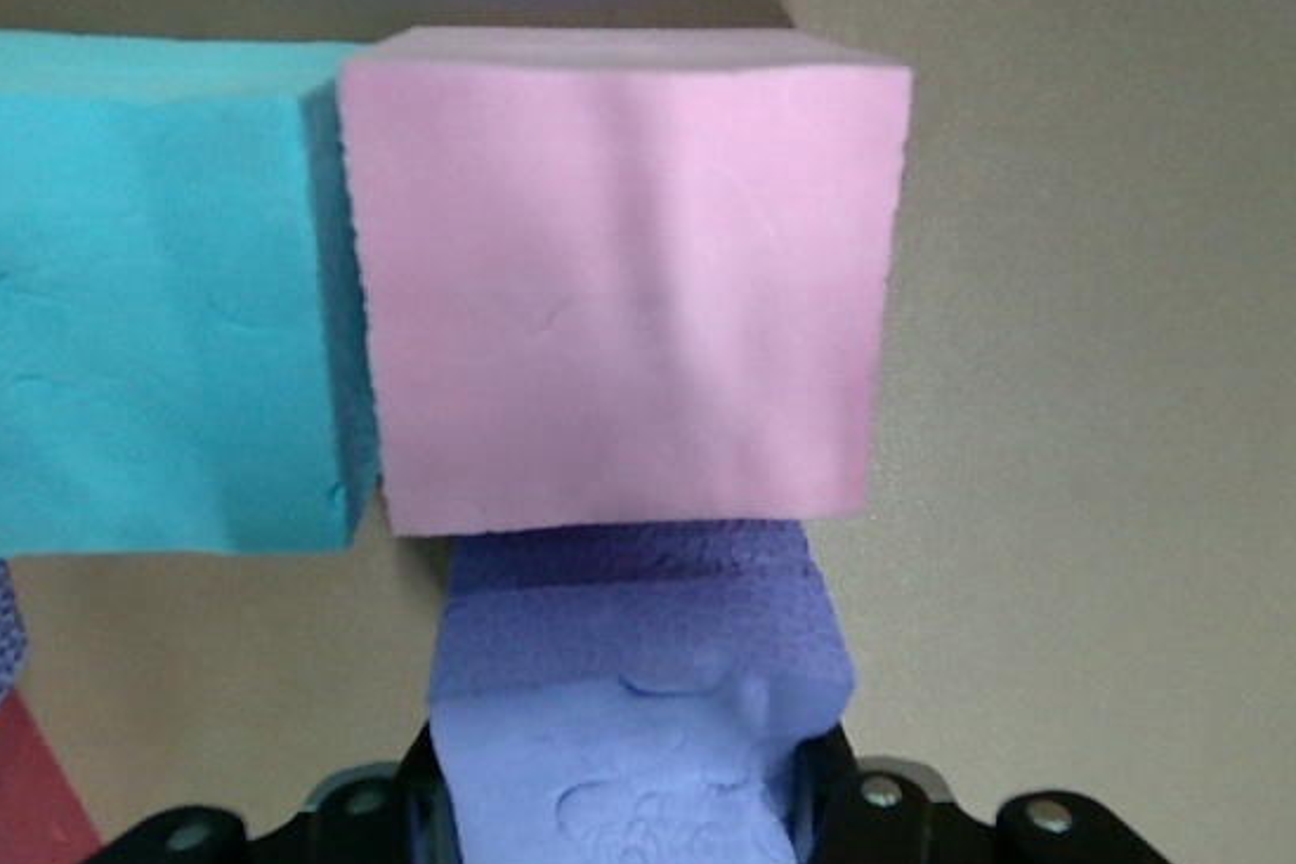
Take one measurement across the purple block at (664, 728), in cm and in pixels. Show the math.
Physical size ≈ 5.4 cm
Opposite edges: (433, 728), (827, 728)
Size in pixels = 827 - 433 = 394 px
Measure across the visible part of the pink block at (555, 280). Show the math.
Physical size ≈ 6.0 cm
Opposite edges: (364, 280), (884, 280)
Size in pixels = 884 - 364 = 520 px
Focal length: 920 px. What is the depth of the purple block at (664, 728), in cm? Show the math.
Depth = focal length × physical size / size in pixels = 920 × 5.4 / 394 = 12.6 cm
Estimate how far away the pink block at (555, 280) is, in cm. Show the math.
Depth = focal length × physical size / size in pixels = 920 × 6.0 / 520 = 10.6 cm
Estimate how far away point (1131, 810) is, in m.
0.247
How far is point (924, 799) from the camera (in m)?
0.113
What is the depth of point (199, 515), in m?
0.113
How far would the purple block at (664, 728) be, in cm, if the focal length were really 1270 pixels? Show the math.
Depth = focal length × physical size / size in pixels = 1270 × 5.4 / 394 = 17.4 cm
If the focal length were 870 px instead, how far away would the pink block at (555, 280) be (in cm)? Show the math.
Depth = focal length × physical size / size in pixels = 870 × 6.0 / 520 = 10.0 cm
